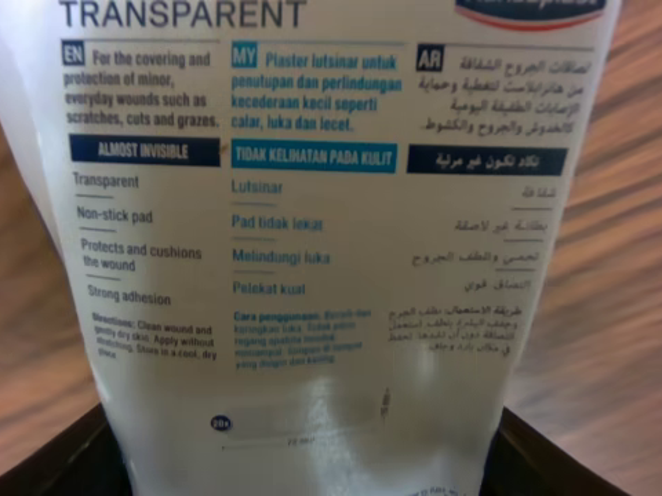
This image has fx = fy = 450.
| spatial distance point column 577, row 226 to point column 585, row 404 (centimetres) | 4.8 |
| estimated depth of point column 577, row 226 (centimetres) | 9.6 |
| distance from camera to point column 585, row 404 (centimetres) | 11.4 |
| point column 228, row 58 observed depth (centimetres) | 5.0 |
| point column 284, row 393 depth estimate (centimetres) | 6.5 |
